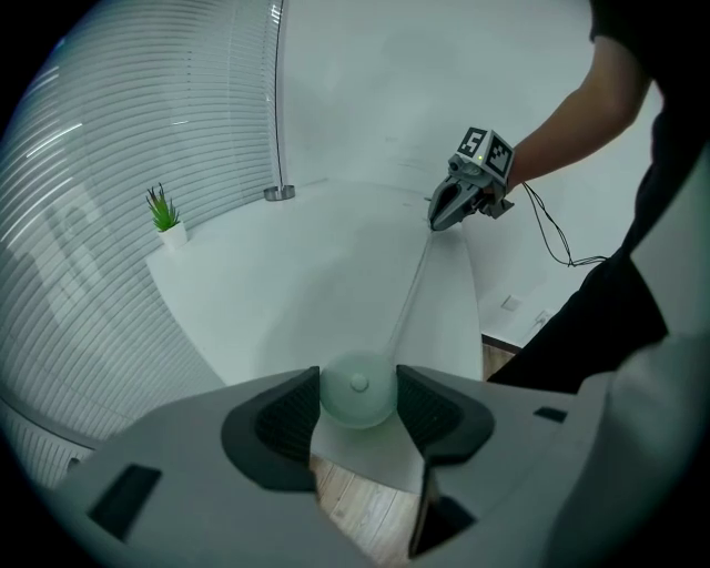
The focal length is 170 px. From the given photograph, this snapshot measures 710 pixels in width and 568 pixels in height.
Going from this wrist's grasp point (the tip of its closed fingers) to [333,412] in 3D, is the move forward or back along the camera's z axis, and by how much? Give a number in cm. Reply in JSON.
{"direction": "back", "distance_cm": 2.5}

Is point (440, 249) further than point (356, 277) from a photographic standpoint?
Yes

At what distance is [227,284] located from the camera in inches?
7.49

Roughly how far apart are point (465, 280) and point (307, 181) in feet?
2.561

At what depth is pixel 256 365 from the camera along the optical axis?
0.399 ft

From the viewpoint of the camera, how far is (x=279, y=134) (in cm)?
46.0

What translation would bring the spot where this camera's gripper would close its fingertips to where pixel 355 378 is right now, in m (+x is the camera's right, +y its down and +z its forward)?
(-0.008, 0.005, -0.016)

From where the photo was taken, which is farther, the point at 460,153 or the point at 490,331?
the point at 490,331

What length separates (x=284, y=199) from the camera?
19.20 inches

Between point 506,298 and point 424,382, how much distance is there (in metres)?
1.050

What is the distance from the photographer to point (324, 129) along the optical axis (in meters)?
0.635

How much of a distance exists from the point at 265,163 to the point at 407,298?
69.1cm

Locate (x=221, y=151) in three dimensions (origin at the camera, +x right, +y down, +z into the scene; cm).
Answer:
(-39.9, -39.6, 34.0)

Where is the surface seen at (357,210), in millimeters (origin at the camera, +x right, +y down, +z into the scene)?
(7, -189, 410)

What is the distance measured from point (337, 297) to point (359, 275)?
0.046 meters

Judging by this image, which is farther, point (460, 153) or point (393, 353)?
point (460, 153)

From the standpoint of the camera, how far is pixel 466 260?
0.251 m

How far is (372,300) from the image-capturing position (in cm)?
18.0

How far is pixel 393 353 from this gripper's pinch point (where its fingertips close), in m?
0.036

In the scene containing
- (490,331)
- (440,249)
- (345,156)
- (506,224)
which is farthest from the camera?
(490,331)

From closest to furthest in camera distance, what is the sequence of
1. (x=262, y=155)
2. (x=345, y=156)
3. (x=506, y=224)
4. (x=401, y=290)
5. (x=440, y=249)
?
(x=401, y=290) → (x=440, y=249) → (x=262, y=155) → (x=506, y=224) → (x=345, y=156)

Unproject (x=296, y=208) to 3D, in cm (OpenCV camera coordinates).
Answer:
(-15.8, -20.5, 41.9)

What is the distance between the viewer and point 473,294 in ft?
0.621

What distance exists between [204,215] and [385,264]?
21.35 inches

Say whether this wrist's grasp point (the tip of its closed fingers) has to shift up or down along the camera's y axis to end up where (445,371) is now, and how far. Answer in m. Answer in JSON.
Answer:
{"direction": "down", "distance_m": 0.021}

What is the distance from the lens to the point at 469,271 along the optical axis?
0.747 ft

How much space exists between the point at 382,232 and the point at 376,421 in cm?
29.5
